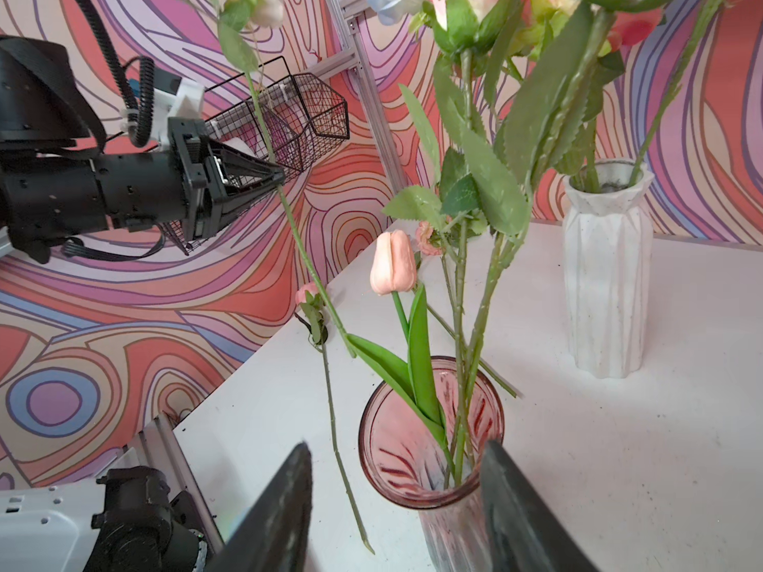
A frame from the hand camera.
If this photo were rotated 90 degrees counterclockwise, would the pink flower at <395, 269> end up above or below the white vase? below
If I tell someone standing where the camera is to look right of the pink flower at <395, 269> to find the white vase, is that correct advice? yes
